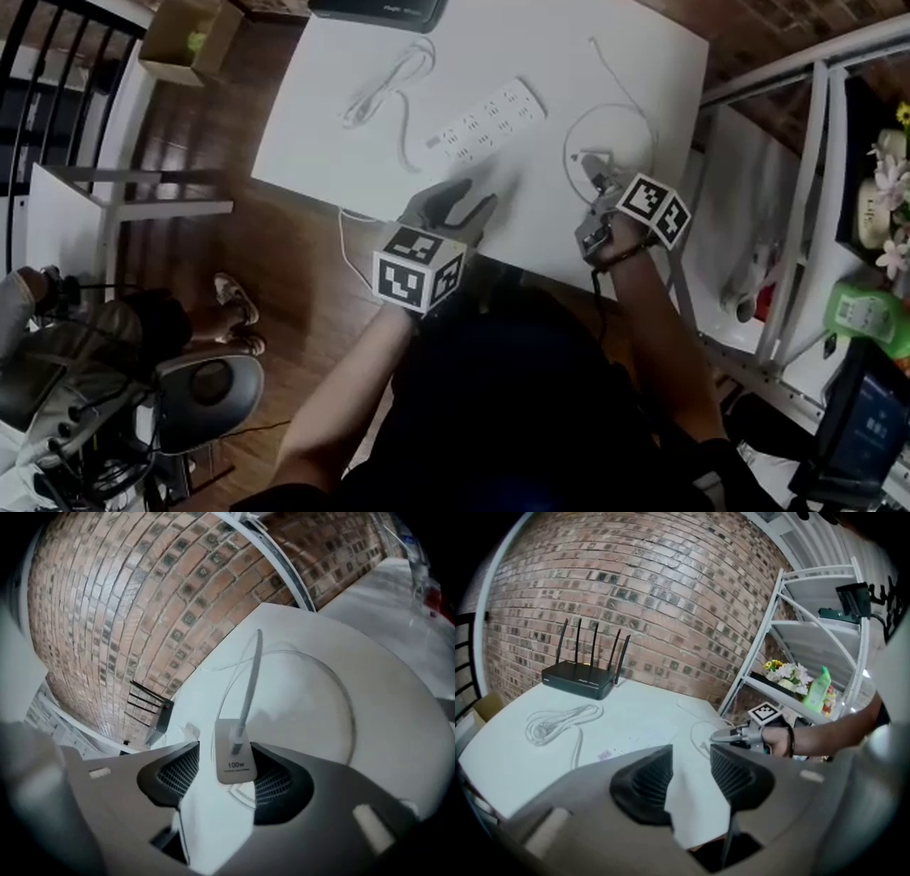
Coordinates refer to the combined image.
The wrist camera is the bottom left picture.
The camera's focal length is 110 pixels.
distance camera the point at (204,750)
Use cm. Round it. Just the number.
17

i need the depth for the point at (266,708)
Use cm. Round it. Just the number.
13

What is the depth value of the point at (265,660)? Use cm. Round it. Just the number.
16

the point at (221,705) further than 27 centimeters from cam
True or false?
false

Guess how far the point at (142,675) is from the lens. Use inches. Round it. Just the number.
18

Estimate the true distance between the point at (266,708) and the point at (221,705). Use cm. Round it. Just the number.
9

